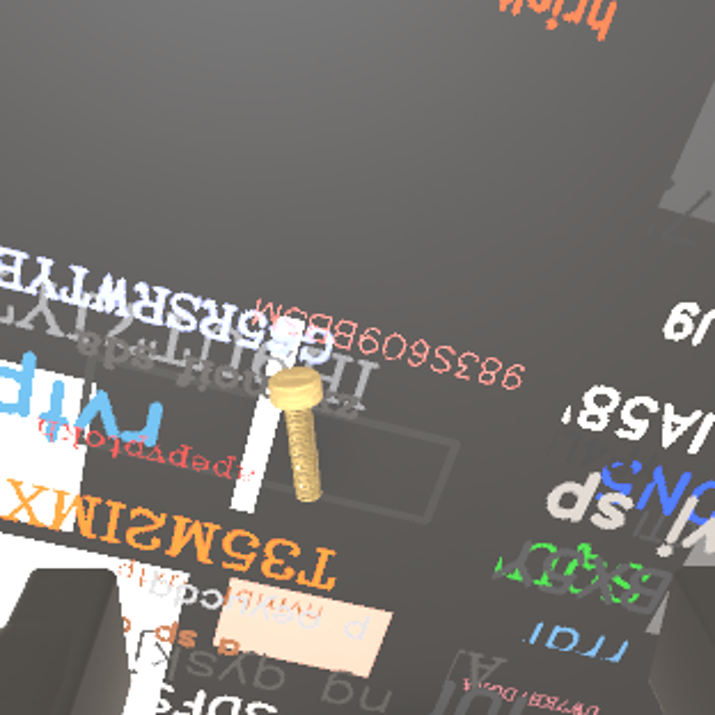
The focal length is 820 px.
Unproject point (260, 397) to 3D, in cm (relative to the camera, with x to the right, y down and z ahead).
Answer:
(-2.9, 1.2, 24.4)

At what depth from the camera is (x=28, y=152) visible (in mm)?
212

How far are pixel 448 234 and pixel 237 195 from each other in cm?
5.7

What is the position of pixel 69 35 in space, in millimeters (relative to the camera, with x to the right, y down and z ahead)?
(-70, -79, 200)

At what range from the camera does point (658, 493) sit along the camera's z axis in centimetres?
26.0

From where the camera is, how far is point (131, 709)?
0.298 meters

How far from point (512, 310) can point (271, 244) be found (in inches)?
2.75

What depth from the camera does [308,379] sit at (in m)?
0.230

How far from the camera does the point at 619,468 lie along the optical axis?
256mm

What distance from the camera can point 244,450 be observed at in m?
0.251

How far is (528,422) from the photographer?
0.249 m

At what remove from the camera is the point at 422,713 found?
0.300 meters
